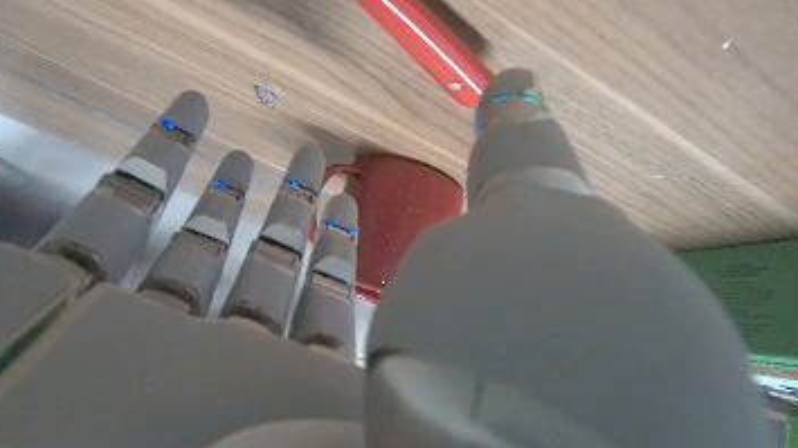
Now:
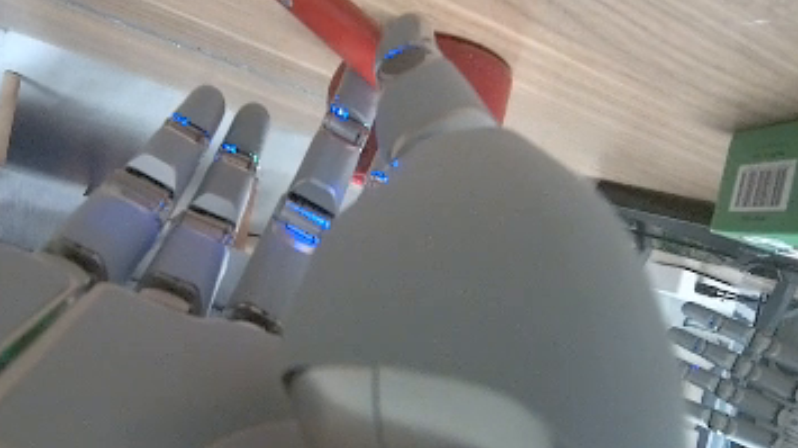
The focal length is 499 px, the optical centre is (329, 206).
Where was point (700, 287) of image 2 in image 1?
hidden
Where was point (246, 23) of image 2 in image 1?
[228, 129]
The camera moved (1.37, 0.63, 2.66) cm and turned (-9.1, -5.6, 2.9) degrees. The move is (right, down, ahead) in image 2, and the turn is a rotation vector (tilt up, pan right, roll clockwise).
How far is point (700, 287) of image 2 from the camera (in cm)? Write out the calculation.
Match in image 1: hidden, so can't triangulate
Depth ≈ 90.4 cm
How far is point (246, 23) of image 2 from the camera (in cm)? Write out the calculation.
Match in image 1: (228, 129)
Lens distortion: small, but non-square pixels can throw off triangulation
Depth ≈ 35.2 cm
